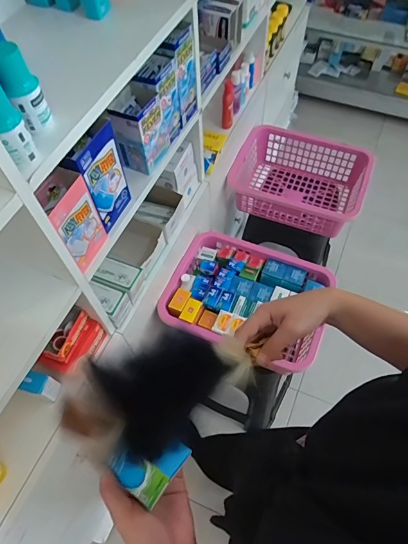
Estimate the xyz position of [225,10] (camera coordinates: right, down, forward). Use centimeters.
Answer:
(5.2, -59.3, 89.2)

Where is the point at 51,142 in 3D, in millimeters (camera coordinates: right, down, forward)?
(-202, -170, 514)

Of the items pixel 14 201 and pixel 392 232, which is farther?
pixel 392 232

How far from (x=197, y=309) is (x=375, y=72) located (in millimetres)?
2066

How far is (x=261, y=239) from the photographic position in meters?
1.303

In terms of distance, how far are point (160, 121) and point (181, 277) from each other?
1.307ft

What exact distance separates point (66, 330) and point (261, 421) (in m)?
0.790

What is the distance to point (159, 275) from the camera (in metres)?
0.943

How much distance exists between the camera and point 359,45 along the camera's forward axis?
2.018 m

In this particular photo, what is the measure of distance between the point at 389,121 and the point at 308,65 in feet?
1.796

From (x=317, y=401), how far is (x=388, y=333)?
103.0cm

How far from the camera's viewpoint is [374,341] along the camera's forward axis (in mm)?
435

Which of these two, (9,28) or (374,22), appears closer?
(9,28)

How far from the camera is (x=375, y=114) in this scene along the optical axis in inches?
82.32

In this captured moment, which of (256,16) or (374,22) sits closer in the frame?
(256,16)

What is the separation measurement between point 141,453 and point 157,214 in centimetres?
71.1

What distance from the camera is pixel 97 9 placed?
0.625 m

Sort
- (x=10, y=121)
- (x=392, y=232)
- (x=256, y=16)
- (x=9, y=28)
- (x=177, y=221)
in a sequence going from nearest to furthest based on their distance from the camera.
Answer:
(x=10, y=121), (x=9, y=28), (x=177, y=221), (x=256, y=16), (x=392, y=232)

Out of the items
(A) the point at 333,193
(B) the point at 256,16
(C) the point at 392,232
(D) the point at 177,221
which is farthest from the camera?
(C) the point at 392,232

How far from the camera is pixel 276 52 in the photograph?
1.335 m

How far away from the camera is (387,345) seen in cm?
43.0

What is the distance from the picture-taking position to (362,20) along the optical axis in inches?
78.83

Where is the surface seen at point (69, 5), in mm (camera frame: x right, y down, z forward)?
(-218, -432, 647)
